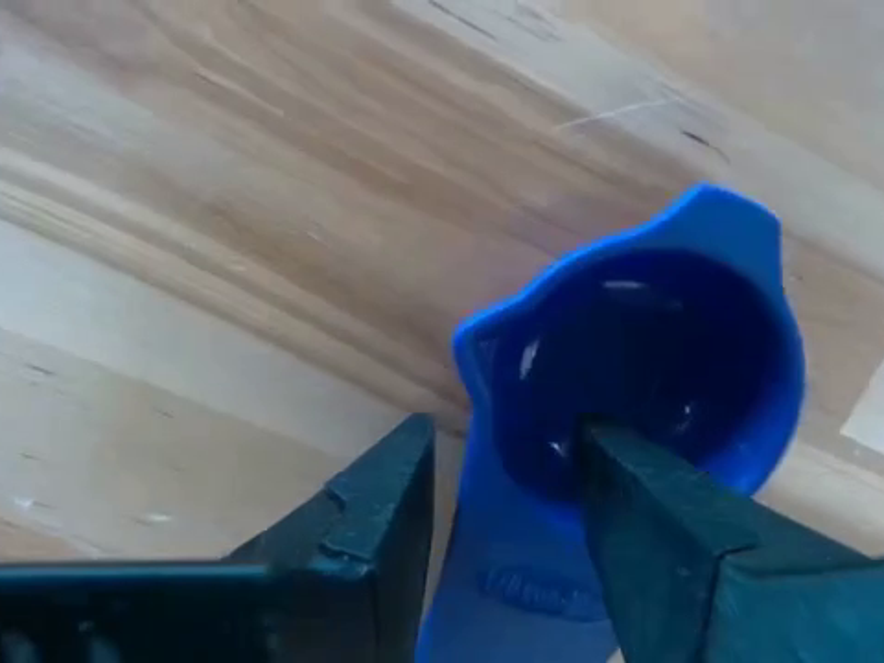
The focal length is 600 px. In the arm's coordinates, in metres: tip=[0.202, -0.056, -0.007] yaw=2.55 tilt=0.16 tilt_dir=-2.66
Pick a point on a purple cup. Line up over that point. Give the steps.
Purple cup: pixel (647, 378)
Where the gripper would land: (511, 434)
Error right in the picture ≈ 0.025 m
Error up in the picture ≈ 0.009 m
Picture right, in the arm's axes = (cos(yaw), sin(yaw)) = (cos(2.55), sin(2.55)) = (-0.830, 0.558)
Picture up, in the arm's axes = (-sin(yaw), cos(yaw)) = (-0.558, -0.830)
Move = error right · picture right + error up · picture up = 0.025 · (-0.830, 0.558) + 0.009 · (-0.558, -0.830) = (-0.026, 0.006) m
Goal = tip + move = (0.202, -0.056) + (-0.026, 0.006) = (0.176, -0.050) m
Distance to move = √((-0.026)² + 0.006²) = 0.027 m
Lined up before the move (within 0.02 m)? 0.027 ≥ 0.02, so no
